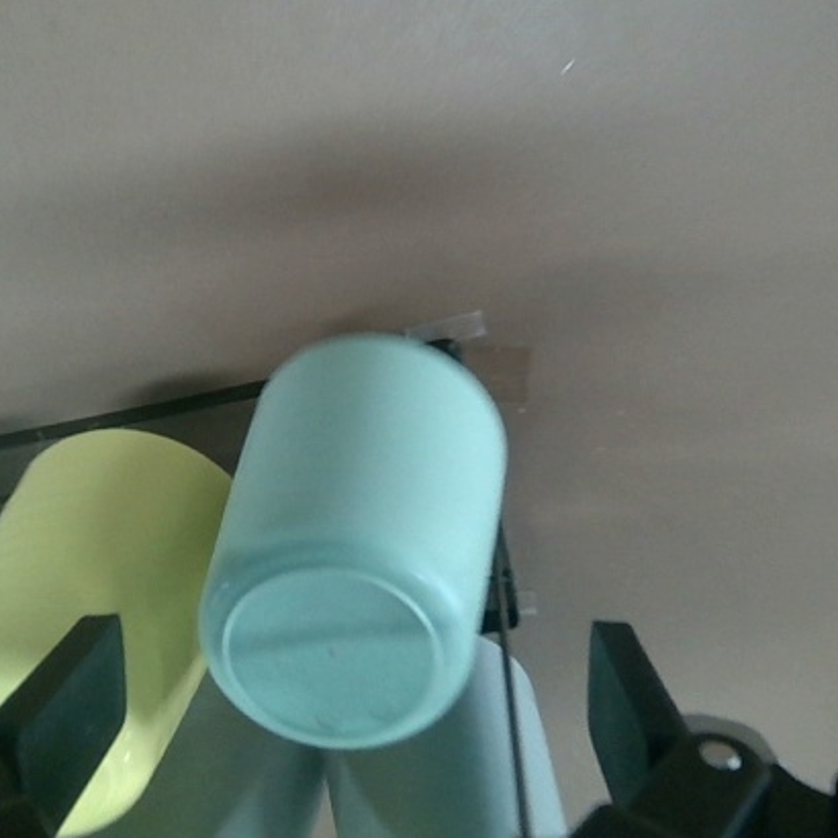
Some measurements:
the light blue cup at (358, 532) offset from fingertips (metres; count right and up and forward as positive)	(0.00, 0.02, 0.00)
